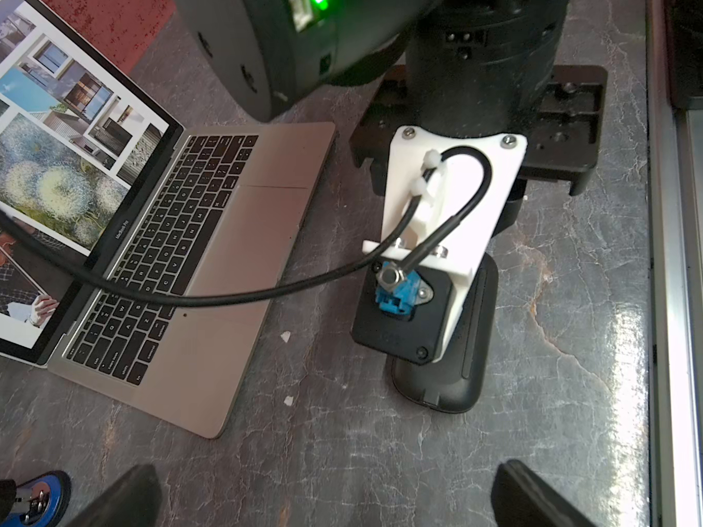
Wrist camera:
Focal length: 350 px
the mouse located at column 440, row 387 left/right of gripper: right
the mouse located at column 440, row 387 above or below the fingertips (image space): above
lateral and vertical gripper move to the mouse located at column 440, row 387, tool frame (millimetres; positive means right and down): (67, 57)
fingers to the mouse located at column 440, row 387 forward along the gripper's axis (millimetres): 94
